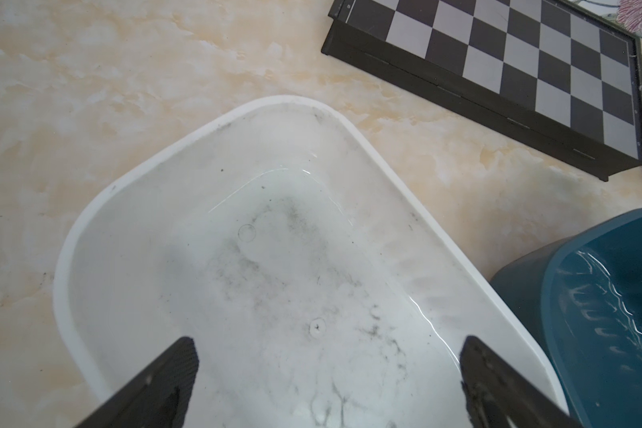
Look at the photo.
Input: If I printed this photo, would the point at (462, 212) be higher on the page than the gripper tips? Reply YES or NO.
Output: YES.
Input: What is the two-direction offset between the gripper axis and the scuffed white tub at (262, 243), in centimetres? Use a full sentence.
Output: It's 4.9 cm left and 2.5 cm down in the gripper's frame.
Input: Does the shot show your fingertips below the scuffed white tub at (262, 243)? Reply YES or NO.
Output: YES.
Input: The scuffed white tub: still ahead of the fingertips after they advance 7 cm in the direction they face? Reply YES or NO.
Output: YES
